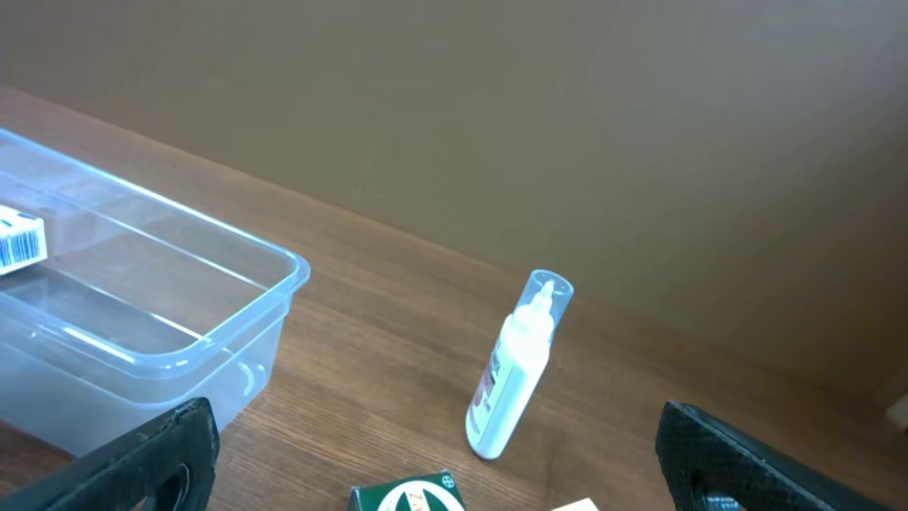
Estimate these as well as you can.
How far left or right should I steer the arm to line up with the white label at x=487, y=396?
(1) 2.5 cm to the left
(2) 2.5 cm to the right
(2) 2.5 cm to the right

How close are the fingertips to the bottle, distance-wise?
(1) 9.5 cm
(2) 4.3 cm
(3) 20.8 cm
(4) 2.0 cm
(3) 20.8 cm

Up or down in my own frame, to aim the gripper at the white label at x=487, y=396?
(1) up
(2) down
(2) down

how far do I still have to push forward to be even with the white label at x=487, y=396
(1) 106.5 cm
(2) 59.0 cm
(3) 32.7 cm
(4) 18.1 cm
(4) 18.1 cm

